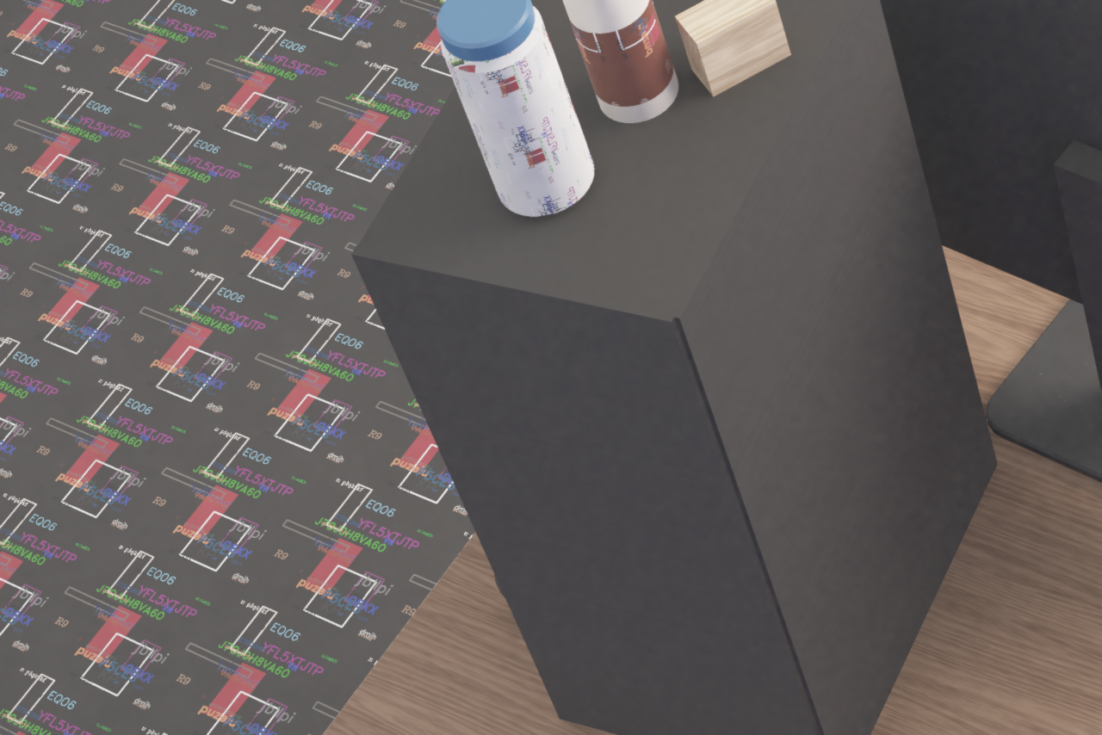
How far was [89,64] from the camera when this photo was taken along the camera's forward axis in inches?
160.80

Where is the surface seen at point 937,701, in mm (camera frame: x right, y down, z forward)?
(273, 235, 2480)

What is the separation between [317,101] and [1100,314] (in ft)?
5.288

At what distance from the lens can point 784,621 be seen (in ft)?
7.538

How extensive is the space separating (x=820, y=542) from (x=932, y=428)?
0.598 feet

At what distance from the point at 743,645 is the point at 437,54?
1713 millimetres

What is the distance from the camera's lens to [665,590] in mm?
2327

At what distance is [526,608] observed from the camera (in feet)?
7.995

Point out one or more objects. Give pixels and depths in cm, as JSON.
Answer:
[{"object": "block", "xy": [732, 40], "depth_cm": 214.8}]

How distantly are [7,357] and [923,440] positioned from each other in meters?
1.606

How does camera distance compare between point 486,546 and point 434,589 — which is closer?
point 486,546

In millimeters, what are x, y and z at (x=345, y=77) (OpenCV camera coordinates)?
(-232, -328, 3961)

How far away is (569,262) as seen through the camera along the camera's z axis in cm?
211.5

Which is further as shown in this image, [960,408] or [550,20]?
[960,408]

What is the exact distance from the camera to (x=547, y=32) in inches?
88.40

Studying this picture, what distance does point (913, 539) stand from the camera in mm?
2474

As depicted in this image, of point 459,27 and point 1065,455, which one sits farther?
point 1065,455

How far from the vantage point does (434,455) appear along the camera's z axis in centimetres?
357.4
